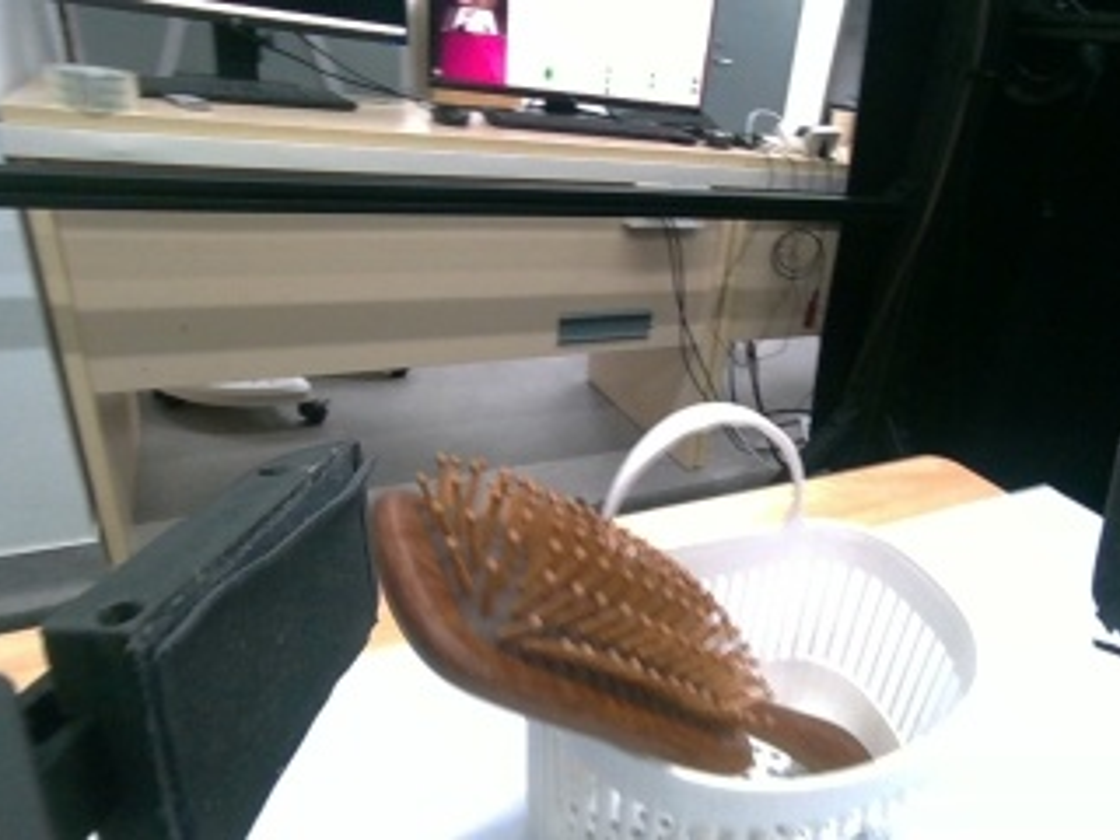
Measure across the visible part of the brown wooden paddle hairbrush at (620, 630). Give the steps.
Actual size ≈ 5.4 cm
Endpoints: (576, 731), (655, 552)
Size in the image = √((655 − 576)² + (731 − 552)²) = 196 px
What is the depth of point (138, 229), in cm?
110.2
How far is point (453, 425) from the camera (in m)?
1.887
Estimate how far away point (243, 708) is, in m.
0.066
